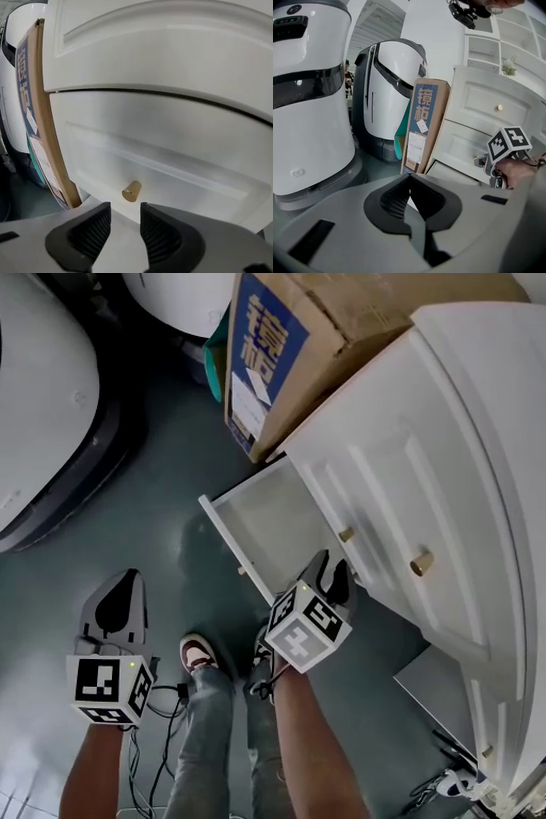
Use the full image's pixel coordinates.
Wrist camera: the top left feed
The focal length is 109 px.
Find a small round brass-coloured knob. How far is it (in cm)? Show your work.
Location: (131, 191)
Opposite edges: (125, 199), (141, 183)
Size in pixels = √((141 - 125)² + (199 - 183)²) = 23 px
True size ≈ 2.8 cm
Depth = focal length × true size / size in pixels = 109 × 2.8 / 23 = 13.3 cm
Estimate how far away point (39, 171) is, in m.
0.372
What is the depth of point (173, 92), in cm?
7.1
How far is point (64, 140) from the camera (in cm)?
19.7
